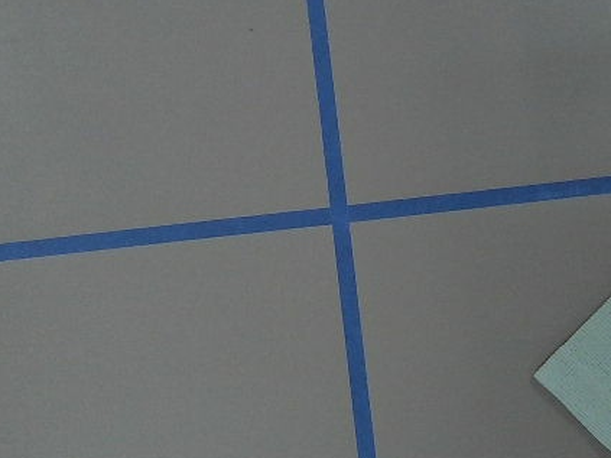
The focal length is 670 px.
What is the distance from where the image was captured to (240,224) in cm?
38.8

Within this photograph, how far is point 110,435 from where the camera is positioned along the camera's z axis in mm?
384

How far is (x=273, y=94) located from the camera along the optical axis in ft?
1.284

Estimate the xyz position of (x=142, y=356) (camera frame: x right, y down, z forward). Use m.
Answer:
(-0.092, 0.072, 0.386)

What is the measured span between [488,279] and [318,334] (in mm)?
102

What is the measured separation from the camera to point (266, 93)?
392 millimetres

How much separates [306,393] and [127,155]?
0.171 m

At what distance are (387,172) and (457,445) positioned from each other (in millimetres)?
160

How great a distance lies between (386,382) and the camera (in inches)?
14.93

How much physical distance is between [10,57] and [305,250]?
206mm

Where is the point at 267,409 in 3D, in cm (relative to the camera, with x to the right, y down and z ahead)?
(-2.1, 10.2, 38.1)

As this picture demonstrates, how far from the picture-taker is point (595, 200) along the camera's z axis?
14.99 inches

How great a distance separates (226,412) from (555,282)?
0.661 feet

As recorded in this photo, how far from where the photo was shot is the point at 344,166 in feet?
1.271

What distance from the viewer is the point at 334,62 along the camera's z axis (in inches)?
15.41

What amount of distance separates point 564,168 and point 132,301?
25.9 centimetres

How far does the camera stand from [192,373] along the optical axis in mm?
384

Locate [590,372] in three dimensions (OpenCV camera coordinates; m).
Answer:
(0.161, 0.081, 0.374)
